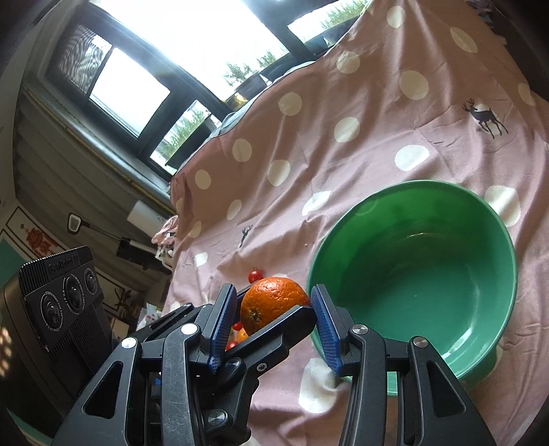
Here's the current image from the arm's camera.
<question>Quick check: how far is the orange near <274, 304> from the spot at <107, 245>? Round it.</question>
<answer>approximately 219cm</answer>
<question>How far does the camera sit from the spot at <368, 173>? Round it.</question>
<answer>approximately 34cm</answer>
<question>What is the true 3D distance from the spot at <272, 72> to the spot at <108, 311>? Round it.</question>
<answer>approximately 265cm</answer>
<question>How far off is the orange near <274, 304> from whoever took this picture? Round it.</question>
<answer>approximately 11cm</answer>
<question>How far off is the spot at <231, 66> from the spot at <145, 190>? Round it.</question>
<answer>approximately 94cm</answer>
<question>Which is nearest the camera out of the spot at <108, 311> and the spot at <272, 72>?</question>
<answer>the spot at <272, 72></answer>
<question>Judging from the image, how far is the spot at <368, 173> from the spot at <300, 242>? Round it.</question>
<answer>approximately 18cm</answer>
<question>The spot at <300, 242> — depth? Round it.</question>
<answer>approximately 35cm</answer>
